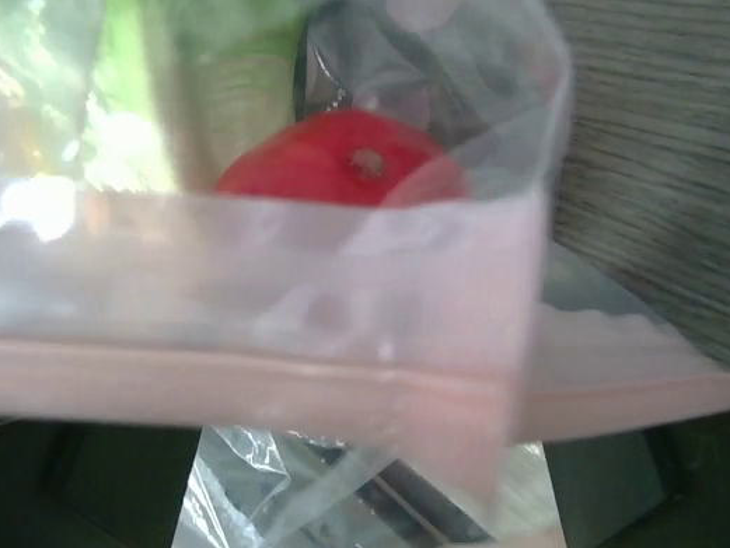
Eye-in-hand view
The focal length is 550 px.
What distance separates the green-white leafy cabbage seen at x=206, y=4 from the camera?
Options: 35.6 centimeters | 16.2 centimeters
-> 16.2 centimeters
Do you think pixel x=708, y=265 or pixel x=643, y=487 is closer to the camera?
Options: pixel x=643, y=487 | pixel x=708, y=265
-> pixel x=643, y=487
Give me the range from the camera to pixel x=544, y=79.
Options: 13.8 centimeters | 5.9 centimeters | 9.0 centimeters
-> 13.8 centimeters
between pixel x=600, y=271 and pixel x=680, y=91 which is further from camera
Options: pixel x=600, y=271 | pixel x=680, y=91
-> pixel x=600, y=271
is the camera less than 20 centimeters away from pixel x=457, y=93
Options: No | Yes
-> Yes
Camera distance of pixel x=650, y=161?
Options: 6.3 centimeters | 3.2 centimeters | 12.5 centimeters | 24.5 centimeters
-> 12.5 centimeters
